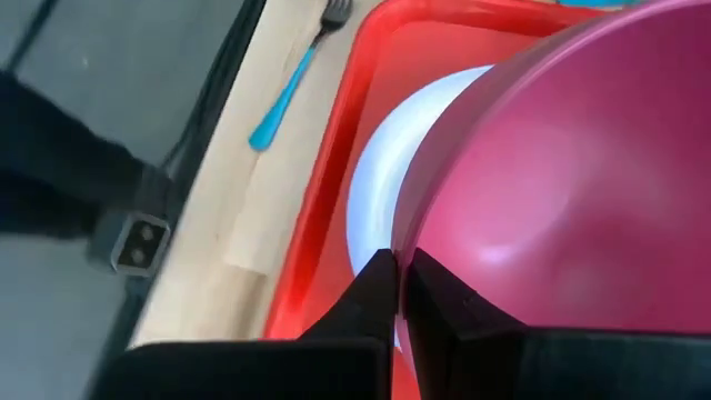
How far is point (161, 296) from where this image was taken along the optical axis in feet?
0.991

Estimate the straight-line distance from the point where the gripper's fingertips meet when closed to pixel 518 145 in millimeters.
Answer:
65

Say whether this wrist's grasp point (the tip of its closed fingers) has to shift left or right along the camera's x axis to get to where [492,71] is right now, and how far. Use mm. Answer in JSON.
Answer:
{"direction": "right", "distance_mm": 27}

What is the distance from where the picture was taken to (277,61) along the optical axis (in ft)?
1.167

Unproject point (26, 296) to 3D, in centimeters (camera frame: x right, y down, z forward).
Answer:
(-29.8, 8.4, 31.5)

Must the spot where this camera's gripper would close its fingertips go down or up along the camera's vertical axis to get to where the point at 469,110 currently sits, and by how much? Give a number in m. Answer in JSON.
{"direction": "up", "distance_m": 0.042}

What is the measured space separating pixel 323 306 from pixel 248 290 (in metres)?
0.065

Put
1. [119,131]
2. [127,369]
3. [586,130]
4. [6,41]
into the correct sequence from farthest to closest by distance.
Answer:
[6,41] > [119,131] > [586,130] > [127,369]

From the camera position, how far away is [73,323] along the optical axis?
0.996 ft

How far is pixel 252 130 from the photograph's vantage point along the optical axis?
0.338 metres

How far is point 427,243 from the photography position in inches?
5.09

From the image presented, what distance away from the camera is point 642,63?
11.5 centimetres

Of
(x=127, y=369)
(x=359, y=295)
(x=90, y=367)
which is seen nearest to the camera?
(x=127, y=369)

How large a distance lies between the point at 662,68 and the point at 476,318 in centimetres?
11.4

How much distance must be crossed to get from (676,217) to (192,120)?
36.1cm

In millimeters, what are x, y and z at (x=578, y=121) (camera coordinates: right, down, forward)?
(80, -30, 133)

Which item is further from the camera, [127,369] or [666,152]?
[666,152]

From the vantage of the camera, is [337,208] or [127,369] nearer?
[127,369]

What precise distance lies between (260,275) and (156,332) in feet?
0.320

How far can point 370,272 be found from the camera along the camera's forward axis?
0.085 meters

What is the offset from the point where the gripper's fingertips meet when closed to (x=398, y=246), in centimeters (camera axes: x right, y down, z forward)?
(-0.1, -0.7, -1.2)

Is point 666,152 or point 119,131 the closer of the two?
point 666,152

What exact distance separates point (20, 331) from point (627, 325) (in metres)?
0.440

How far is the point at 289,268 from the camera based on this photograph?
10.94 inches

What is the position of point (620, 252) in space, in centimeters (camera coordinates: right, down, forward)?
(10.7, 2.1, 14.9)

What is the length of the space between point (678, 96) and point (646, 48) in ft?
0.092

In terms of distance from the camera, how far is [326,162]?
299 millimetres
